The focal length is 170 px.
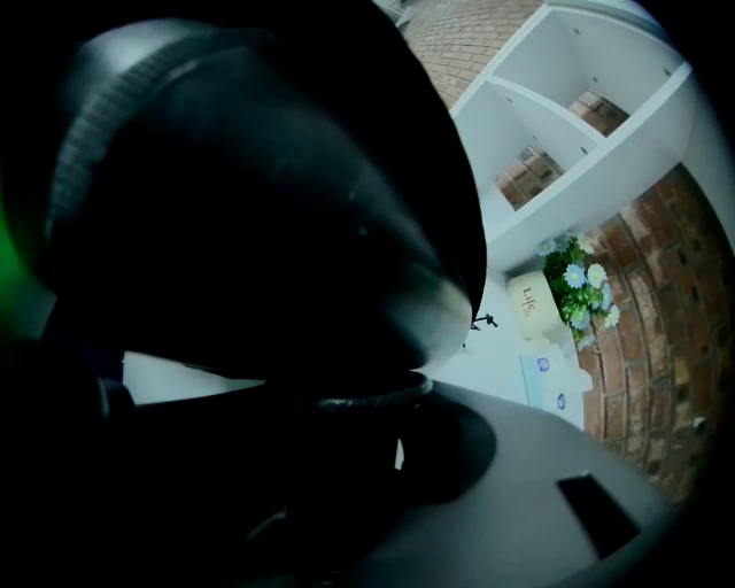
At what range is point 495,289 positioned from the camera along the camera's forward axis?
0.826 feet

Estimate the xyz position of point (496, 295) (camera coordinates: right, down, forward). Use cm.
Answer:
(21.5, 1.1, 24.6)

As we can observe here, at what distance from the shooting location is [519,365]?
8.17 inches

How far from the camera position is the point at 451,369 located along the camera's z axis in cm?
15.7

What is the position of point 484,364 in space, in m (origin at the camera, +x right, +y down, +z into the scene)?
(0.144, 0.092, 0.178)

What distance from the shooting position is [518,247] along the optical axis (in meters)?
0.220

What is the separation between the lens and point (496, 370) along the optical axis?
0.184 meters

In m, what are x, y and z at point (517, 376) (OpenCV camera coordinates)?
(0.229, 0.132, 0.197)

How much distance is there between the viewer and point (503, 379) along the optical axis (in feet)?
0.601

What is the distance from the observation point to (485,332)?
20.1 centimetres

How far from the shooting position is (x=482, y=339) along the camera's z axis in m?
0.194

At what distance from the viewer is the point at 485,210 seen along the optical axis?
39.2cm
